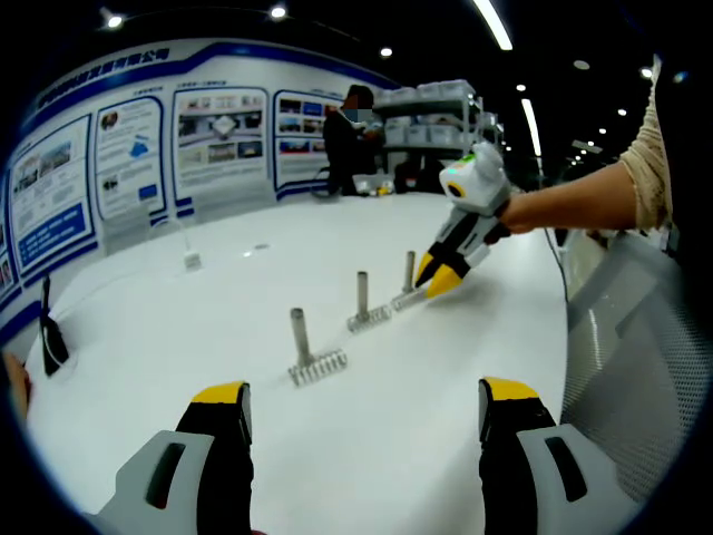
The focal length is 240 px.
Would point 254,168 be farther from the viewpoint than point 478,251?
Yes.
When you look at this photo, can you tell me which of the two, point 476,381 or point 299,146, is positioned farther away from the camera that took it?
Point 299,146.
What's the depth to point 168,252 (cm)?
51.8 centimeters.
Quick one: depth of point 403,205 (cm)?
105.3 centimeters.
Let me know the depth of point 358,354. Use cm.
21.9 centimeters.
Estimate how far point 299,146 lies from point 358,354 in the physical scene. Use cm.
251.6 centimeters.
